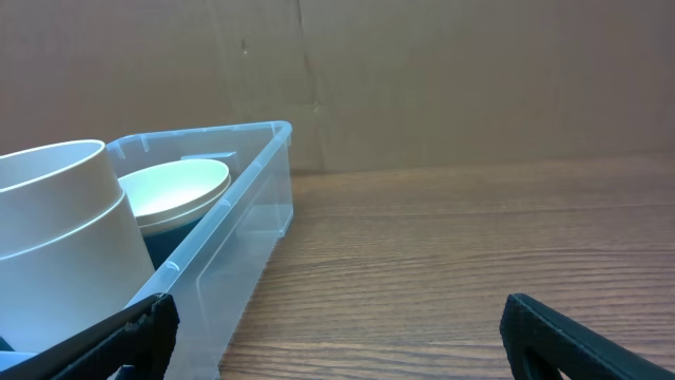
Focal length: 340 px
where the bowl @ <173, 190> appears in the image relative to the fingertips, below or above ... above
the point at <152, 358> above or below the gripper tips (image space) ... below
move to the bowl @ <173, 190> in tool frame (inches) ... left: 8.7, down: 4.9, forward: 13.7
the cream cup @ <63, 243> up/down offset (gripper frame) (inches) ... down: 1.0
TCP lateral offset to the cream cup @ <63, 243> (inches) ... left: 5.4
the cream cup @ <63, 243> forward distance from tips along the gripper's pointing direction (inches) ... 2.8
